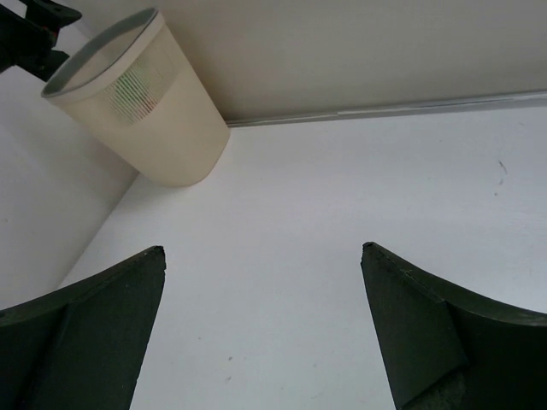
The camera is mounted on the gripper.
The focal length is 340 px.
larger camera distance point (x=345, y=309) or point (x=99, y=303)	point (x=345, y=309)
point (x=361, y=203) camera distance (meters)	0.540
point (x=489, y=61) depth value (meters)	0.530
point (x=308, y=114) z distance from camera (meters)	0.768
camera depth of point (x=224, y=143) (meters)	0.804
